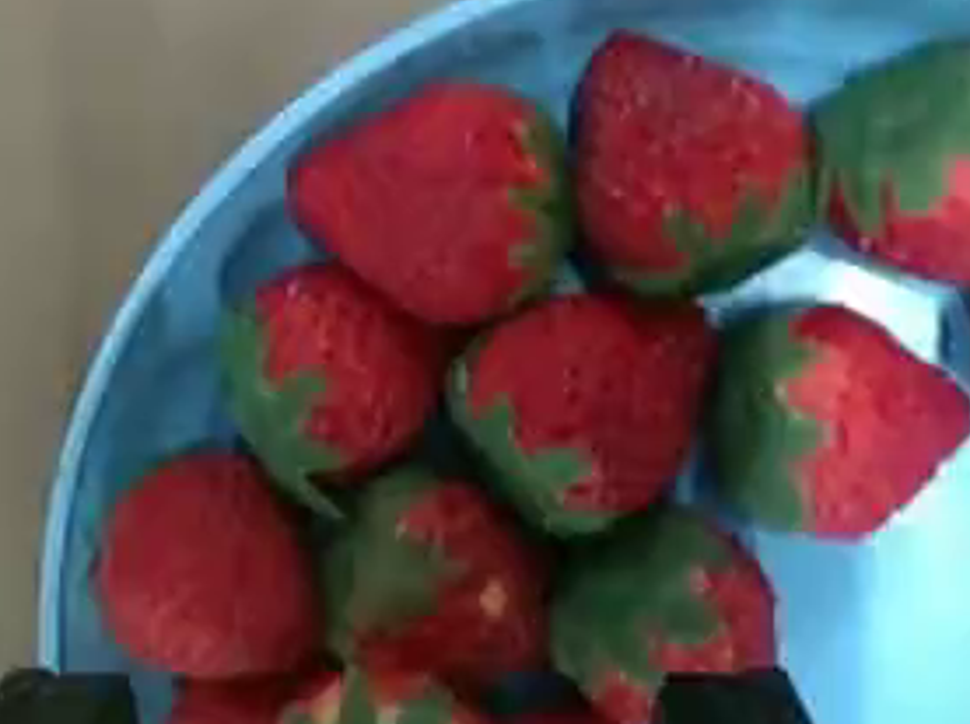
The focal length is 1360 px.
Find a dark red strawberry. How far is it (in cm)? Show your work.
Location: (943, 148)
Endpoints: (930, 47), (959, 283)
Size in pixels = √((959 − 930)² + (283 − 47)²) = 238 px
True size ≈ 3.0 cm
Depth = focal length × true size ÷ size in pixels = 1360 × 3.0 ÷ 238 = 17.1 cm
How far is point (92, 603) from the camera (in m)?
0.19
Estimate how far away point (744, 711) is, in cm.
12.8
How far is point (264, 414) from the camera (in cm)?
18.0
